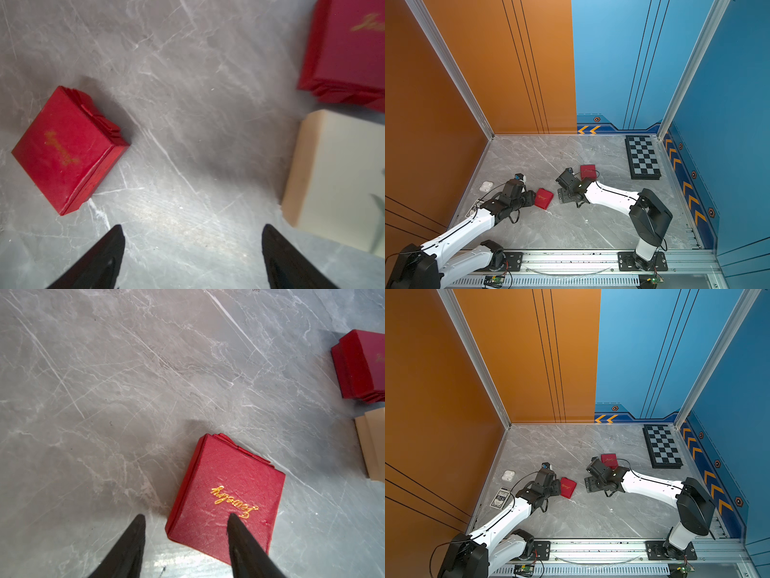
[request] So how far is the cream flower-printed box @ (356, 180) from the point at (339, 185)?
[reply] Roughly 12 millimeters
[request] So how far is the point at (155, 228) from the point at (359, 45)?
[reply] Roughly 233 millimeters
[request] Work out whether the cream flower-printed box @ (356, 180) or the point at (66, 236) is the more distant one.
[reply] The point at (66, 236)
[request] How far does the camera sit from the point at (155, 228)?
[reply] Roughly 179 millimeters
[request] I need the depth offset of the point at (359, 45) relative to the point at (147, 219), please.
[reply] Roughly -62 millimeters
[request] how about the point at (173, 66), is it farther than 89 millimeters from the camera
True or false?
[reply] True
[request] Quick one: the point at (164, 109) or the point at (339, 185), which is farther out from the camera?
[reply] The point at (164, 109)
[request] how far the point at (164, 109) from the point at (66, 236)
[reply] Roughly 185 millimeters
